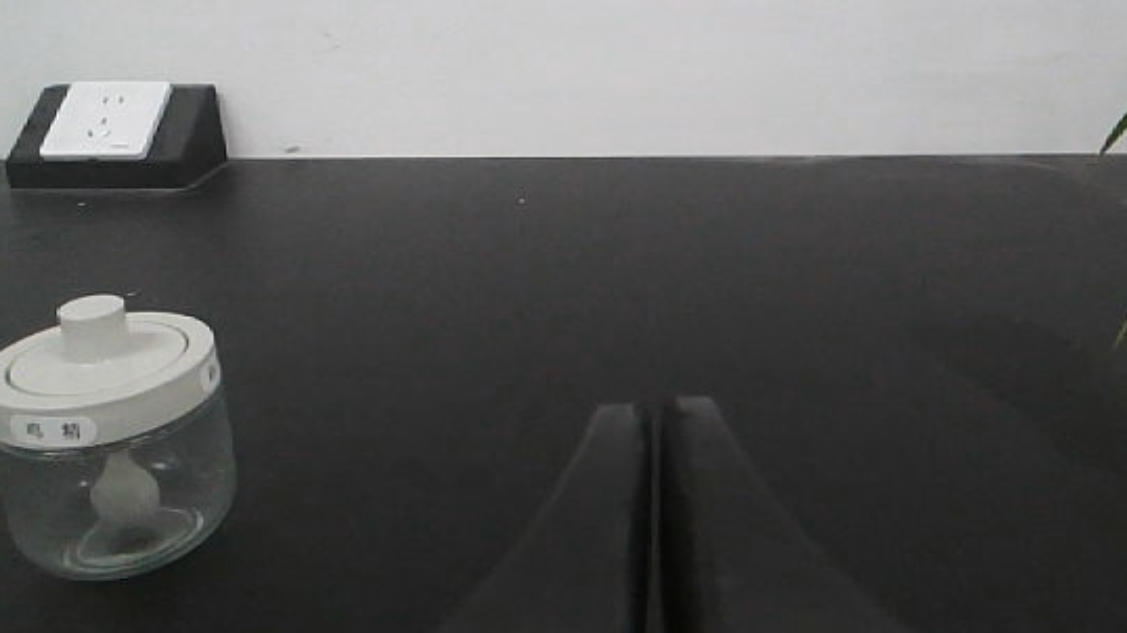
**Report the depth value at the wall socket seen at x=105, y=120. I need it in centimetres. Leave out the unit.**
87.5

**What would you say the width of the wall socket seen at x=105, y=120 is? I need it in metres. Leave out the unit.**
0.088

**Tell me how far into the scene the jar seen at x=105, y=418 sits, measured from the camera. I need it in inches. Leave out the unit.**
14.5

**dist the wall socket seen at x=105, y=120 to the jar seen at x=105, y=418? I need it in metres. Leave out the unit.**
0.590

